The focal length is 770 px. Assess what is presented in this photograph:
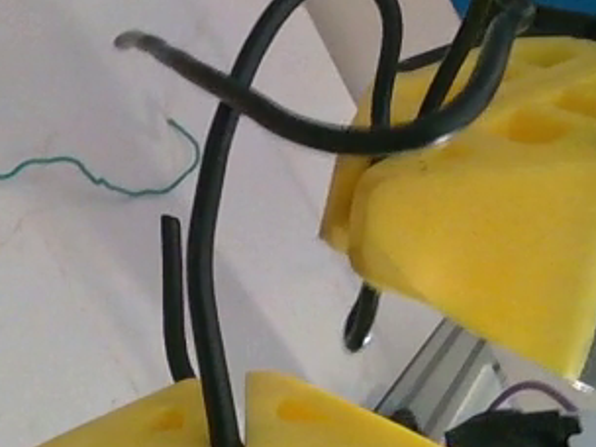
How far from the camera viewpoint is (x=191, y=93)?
559 millimetres

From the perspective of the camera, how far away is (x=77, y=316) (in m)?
0.405

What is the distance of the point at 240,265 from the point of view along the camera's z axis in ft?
1.752

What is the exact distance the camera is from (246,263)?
541 millimetres

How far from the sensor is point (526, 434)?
0.470 meters

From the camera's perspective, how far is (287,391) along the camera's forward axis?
0.089 meters

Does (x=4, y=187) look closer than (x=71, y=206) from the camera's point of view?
Yes

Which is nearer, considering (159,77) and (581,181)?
(581,181)

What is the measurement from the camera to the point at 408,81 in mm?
137

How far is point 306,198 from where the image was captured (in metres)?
0.635

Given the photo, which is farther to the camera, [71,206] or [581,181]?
[71,206]

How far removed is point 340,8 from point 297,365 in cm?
40.4

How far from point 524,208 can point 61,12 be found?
1.416 ft

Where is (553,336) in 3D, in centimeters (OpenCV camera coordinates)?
(3.5, 1.5, 11.2)

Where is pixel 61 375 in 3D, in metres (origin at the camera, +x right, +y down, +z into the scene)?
(-0.118, 0.075, 0.384)

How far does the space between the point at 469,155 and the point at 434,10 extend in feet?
2.230

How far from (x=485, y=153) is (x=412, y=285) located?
0.021 metres

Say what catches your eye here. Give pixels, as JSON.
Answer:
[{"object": "black cable", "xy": [248, 75]}]
